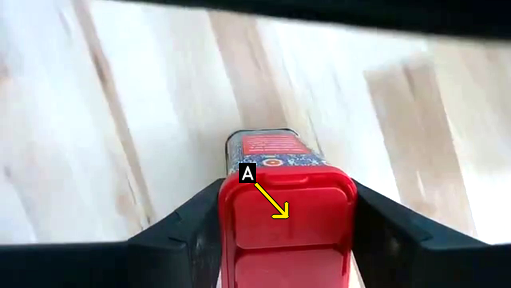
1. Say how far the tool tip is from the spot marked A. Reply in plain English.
From the fingertips, the distance to the spot marked A comes to 1.1 in.
